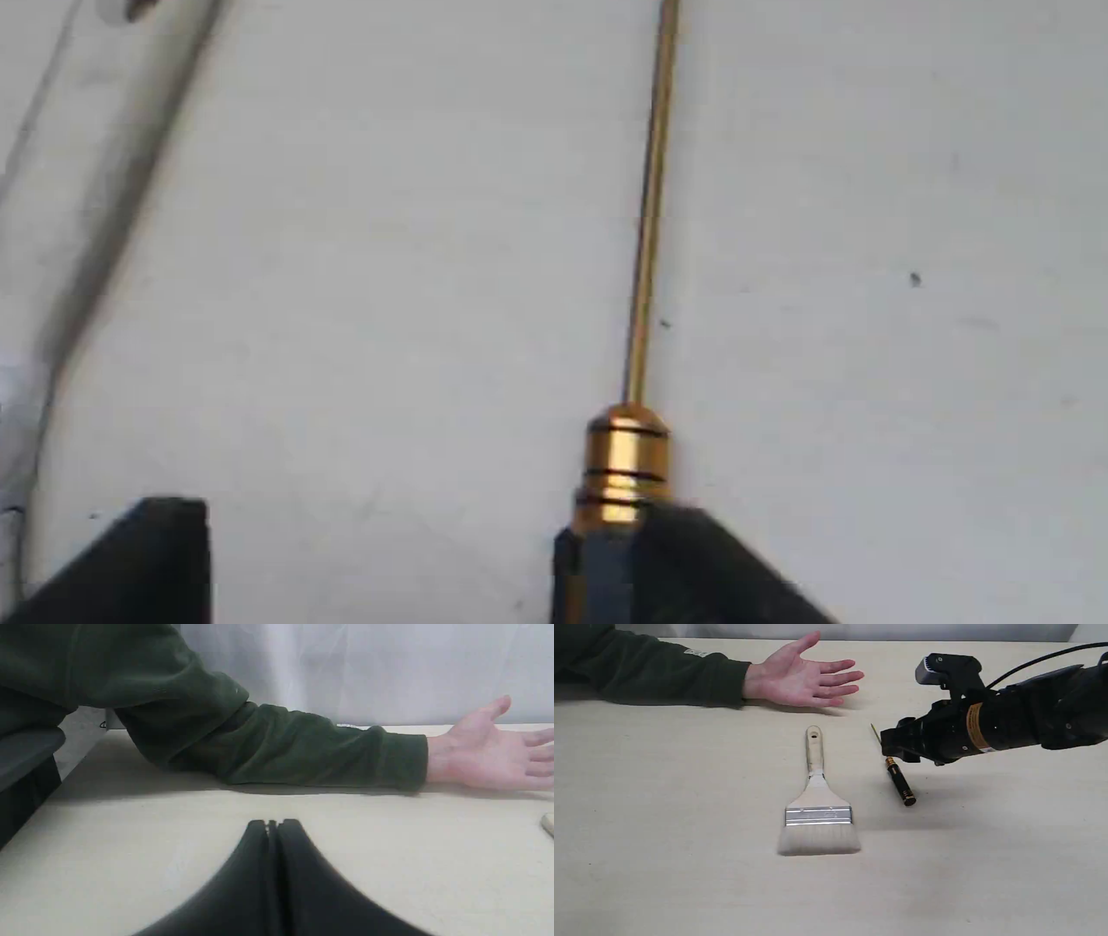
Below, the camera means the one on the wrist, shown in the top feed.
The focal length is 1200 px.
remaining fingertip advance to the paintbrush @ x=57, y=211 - 11.2 cm
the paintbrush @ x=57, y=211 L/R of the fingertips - left
